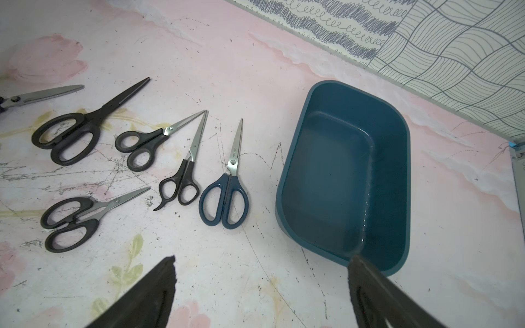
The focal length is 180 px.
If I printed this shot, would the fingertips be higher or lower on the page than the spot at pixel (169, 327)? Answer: higher
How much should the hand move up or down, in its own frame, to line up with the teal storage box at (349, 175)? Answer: down 69 mm
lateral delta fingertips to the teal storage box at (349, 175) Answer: right 146 mm
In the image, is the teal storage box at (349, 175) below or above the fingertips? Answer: above
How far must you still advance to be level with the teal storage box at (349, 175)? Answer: approx. 202 mm
